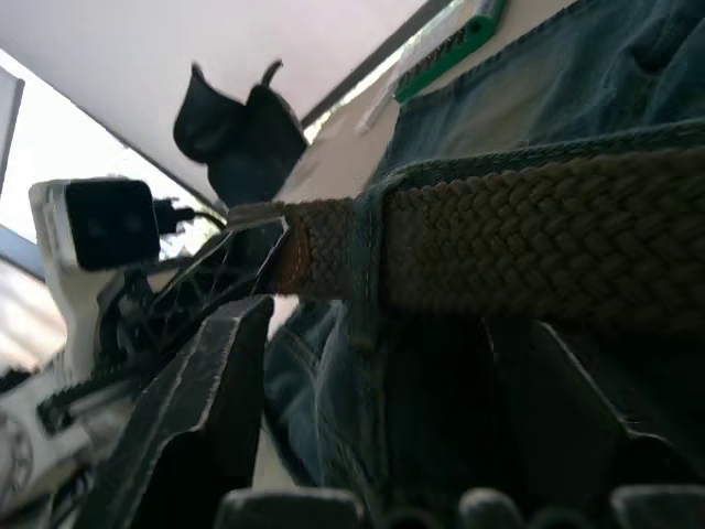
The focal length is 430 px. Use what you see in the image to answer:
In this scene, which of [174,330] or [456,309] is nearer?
[456,309]

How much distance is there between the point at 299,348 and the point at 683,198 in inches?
11.40

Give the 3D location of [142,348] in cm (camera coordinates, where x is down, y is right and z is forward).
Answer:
(3.3, -8.3, 16.7)

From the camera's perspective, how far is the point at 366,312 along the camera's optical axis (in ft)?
0.346

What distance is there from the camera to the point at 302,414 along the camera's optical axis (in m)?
0.267

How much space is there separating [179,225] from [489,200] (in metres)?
0.195

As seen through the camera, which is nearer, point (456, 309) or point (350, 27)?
point (456, 309)

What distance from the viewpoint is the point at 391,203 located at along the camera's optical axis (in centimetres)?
9.9

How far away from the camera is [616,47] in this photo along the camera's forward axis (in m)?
0.252

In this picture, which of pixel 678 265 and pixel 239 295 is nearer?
pixel 678 265

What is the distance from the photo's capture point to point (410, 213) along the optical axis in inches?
3.73

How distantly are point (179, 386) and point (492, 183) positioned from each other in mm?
64

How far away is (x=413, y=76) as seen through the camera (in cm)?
53.1

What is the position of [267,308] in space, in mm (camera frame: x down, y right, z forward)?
(11, -22, 108)

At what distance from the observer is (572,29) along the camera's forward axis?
31.2 cm

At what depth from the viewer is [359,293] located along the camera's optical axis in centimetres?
10.7

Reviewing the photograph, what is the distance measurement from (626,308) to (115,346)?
0.179m
